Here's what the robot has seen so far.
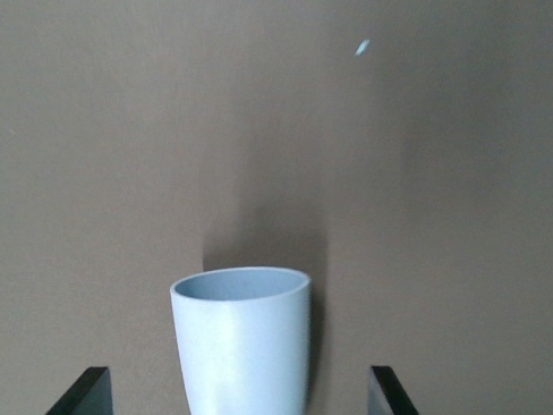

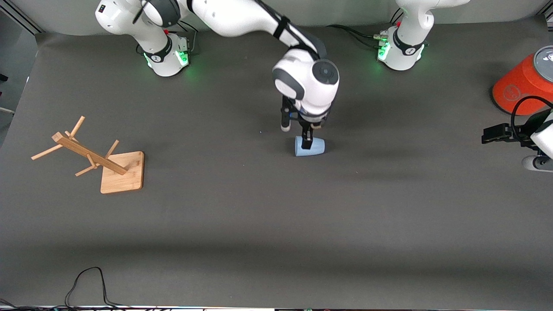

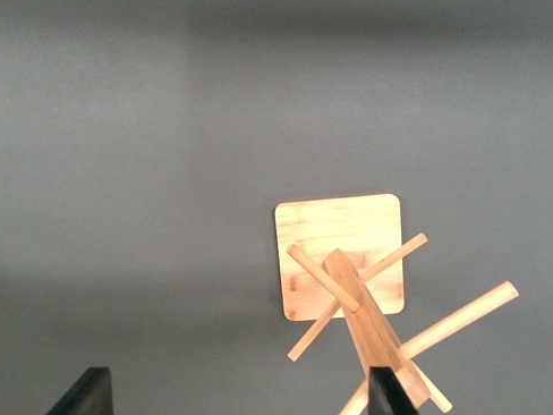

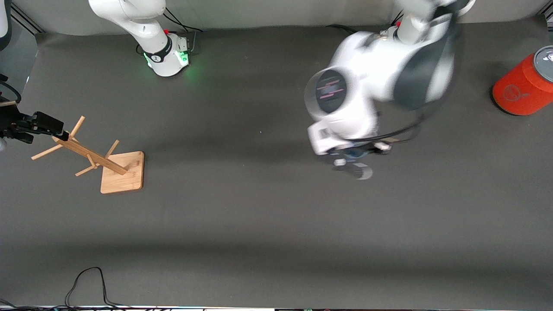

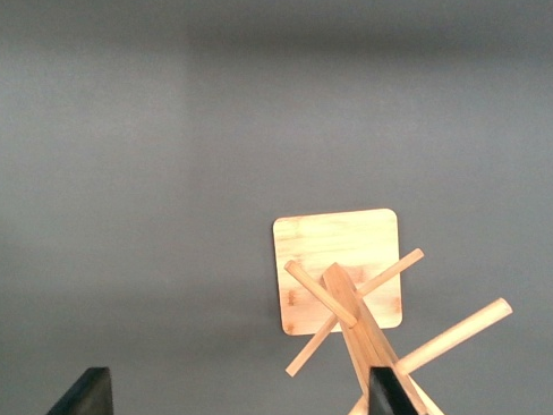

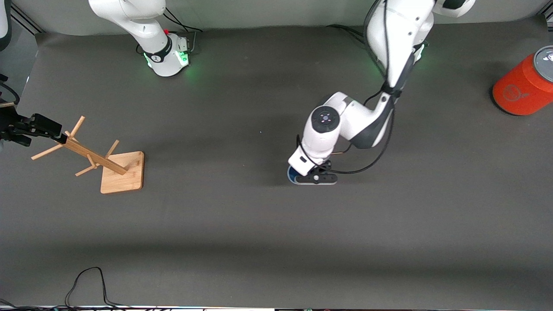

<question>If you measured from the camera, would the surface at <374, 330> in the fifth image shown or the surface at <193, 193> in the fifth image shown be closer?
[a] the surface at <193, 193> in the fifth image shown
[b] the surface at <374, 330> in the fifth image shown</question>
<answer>[b]</answer>
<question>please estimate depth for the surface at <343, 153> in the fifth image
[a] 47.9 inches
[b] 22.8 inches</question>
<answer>[b]</answer>
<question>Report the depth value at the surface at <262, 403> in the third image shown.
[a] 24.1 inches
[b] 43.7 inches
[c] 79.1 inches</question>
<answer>[a]</answer>
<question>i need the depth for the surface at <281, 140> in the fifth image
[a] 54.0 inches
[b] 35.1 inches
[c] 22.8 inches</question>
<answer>[c]</answer>
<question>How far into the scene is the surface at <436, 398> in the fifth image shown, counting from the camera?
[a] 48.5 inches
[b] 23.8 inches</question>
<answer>[b]</answer>
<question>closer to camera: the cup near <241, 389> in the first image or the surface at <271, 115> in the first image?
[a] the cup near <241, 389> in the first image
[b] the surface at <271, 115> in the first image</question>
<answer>[a]</answer>
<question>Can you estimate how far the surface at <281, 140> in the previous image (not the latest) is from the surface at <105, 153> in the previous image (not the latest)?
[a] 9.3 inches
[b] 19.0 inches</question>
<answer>[a]</answer>
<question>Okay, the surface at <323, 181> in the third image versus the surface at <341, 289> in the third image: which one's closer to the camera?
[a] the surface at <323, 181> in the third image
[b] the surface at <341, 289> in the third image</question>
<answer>[b]</answer>
